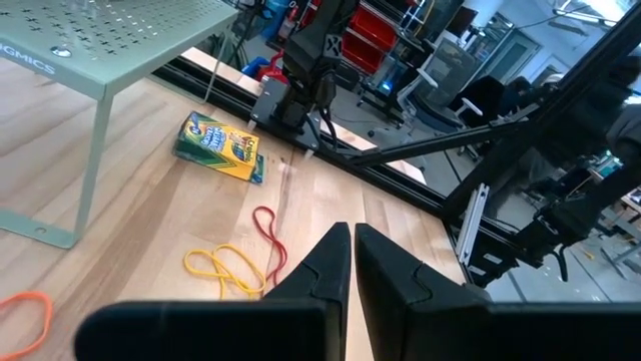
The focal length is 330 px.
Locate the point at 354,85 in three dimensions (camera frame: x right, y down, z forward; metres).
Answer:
(0.334, -1.056, 3.510)

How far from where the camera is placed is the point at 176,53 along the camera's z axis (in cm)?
27.1

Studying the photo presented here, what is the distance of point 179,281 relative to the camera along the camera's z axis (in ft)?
0.919

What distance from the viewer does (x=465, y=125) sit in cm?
309.8

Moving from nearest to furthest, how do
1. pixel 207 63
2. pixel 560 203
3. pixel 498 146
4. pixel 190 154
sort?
1. pixel 190 154
2. pixel 498 146
3. pixel 207 63
4. pixel 560 203

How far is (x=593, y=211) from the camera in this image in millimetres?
647

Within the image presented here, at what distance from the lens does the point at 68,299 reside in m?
0.228

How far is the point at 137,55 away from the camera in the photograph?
22.0cm

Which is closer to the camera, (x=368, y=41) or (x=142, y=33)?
(x=142, y=33)

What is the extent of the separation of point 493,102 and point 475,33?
3.407 ft

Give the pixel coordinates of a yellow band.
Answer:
(225, 273)

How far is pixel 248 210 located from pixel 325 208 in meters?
0.124

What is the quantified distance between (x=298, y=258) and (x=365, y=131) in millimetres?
2782

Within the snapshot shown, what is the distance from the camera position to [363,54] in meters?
3.637

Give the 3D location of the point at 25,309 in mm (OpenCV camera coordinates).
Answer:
(-196, 83, 212)

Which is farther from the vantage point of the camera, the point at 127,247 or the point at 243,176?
the point at 243,176

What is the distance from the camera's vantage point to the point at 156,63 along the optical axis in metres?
0.238

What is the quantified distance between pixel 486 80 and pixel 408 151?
11.018 ft
